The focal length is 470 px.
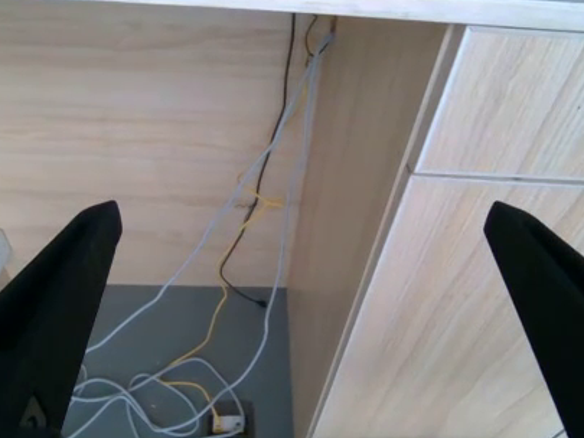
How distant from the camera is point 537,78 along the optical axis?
0.351 m

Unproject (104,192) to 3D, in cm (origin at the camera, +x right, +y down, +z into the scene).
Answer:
(-41.5, -5.8, 107.4)

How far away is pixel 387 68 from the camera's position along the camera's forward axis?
476 millimetres

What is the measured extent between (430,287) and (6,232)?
3.413 ft

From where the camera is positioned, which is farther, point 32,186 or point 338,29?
point 32,186

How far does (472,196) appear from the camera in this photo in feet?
1.416

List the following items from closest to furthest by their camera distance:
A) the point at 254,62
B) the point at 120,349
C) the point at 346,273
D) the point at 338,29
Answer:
the point at 346,273 < the point at 338,29 < the point at 254,62 < the point at 120,349

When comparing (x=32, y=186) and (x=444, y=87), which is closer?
(x=444, y=87)

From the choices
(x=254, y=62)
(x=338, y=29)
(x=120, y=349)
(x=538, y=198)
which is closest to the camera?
(x=538, y=198)

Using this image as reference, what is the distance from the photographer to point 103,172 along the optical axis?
103.2 centimetres

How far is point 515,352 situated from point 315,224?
1.215ft

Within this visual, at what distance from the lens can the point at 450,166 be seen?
405 millimetres

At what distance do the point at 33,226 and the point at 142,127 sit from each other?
41.6 centimetres

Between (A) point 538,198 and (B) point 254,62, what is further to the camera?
(B) point 254,62

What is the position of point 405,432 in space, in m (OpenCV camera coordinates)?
(0.198, 0.370, 0.832)

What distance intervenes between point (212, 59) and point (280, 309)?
0.669m

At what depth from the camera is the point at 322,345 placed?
29.72 inches

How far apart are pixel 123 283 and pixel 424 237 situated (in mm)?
1025

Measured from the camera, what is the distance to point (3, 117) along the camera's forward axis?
934 mm

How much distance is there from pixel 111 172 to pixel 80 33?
0.298 meters

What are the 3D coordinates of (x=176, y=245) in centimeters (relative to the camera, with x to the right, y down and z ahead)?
(-28.2, 6.9, 119.8)

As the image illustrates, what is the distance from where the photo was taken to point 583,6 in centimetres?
31.7

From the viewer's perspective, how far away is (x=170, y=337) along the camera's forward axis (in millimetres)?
1201
